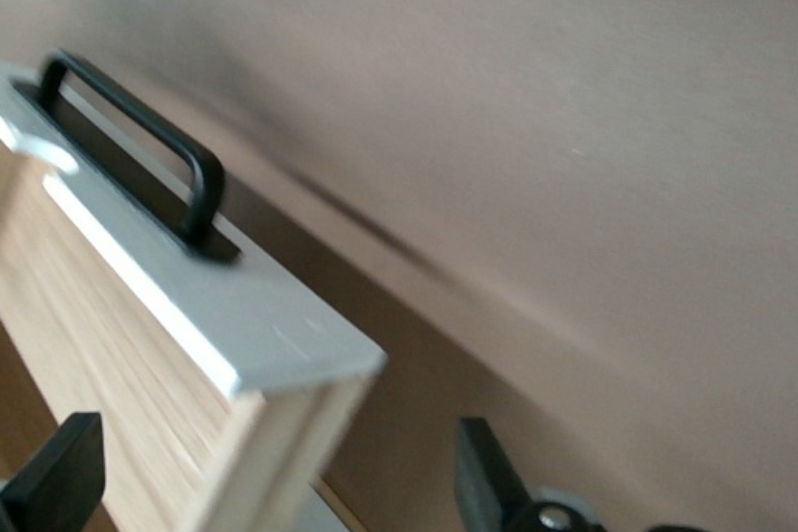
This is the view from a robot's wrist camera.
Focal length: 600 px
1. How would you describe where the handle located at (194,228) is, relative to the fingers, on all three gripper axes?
1.8 in to the left, 1.6 in up and 4.1 in forward to reach the handle located at (194,228).
